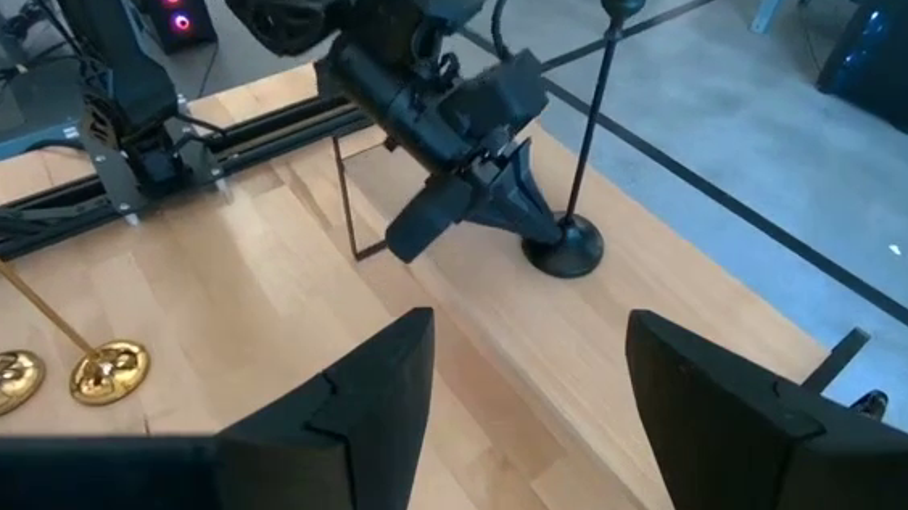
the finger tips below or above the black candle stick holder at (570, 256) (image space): Below.
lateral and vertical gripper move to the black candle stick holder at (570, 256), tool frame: Right: 2.2 inches; down: 3.9 inches.
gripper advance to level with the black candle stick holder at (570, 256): 11.5 inches.
